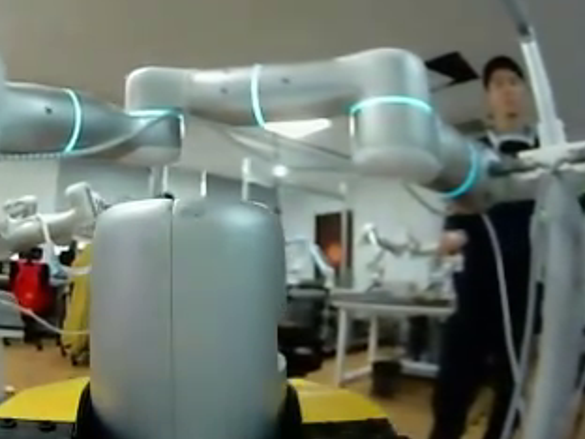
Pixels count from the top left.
Operator: What is the depth value of the spot at (259,15)?
1. 8.1 ft 2. 16.3 ft 3. 4.0 ft
Robot: 1
Operator: Which sits further from the lens, the spot at (164,32) or the spot at (435,100)?
1. the spot at (435,100) 2. the spot at (164,32)
Robot: 1
Operator: What distance is the spot at (387,344) from the camera at?
1. 13.4 ft 2. 34.3 ft 3. 21.5 ft
Robot: 1
Operator: Is the spot at (130,364) further back in the scene than the spot at (340,214)?
1. No 2. Yes
Robot: 1
Operator: How far is it from the spot at (387,344) over to the spot at (259,15)?
1. 5.1 ft 2. 52.8 ft 3. 24.3 ft 4. 11.1 ft
Robot: 4
